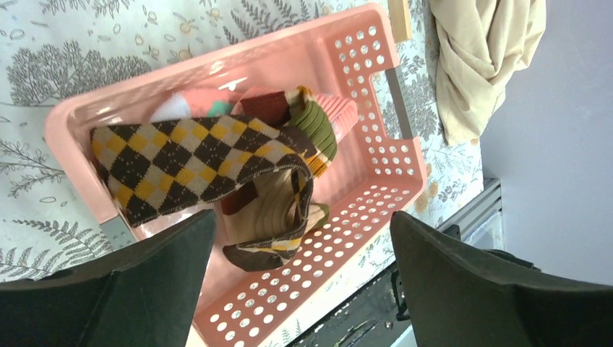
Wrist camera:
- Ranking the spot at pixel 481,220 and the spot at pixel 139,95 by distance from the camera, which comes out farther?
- the spot at pixel 481,220
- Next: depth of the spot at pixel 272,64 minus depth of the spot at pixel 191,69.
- about 12.5 centimeters
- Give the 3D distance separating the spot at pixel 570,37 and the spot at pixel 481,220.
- about 36.7 centimeters
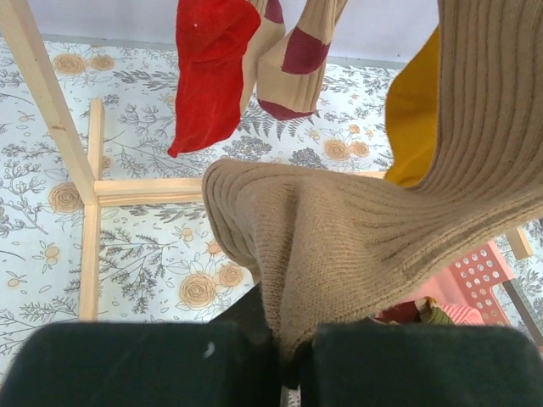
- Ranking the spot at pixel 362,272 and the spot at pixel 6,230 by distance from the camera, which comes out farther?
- the spot at pixel 6,230
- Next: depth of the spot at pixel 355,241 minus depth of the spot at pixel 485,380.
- about 5.7 centimeters
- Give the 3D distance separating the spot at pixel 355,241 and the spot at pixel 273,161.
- about 43.8 centimeters
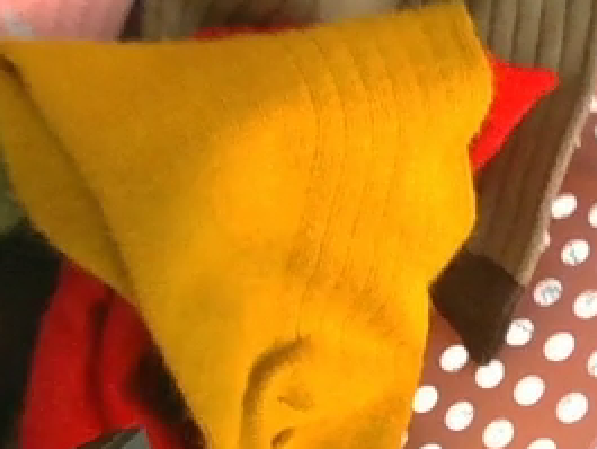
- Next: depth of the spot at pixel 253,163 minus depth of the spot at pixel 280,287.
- about -3.0 centimeters
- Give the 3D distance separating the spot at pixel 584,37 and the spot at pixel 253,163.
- about 11.5 centimeters
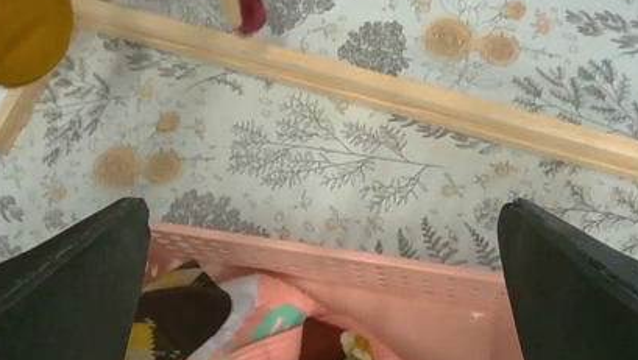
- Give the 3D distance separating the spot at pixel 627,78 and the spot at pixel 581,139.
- about 9.4 centimeters
